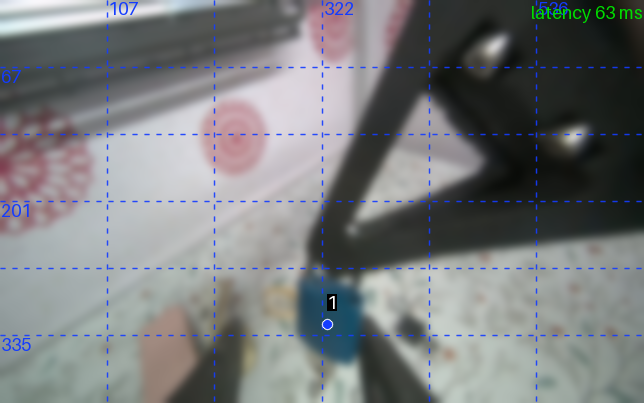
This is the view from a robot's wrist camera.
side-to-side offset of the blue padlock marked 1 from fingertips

1 cm to the right.

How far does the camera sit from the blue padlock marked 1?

Around 8 cm.

